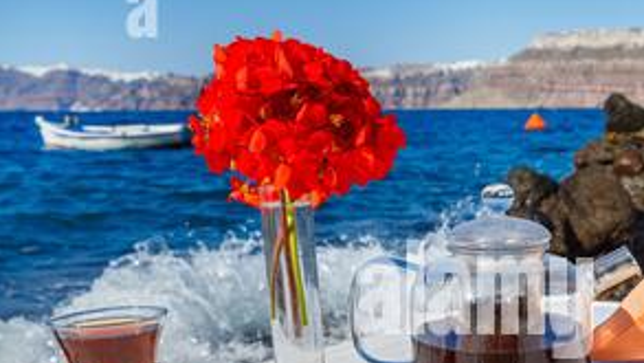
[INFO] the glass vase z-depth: 83 cm.
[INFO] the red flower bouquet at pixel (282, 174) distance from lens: 76 cm.
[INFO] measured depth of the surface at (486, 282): 84 cm.
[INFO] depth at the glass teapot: 84 cm.
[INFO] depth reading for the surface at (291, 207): 80 cm.
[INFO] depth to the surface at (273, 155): 76 cm.
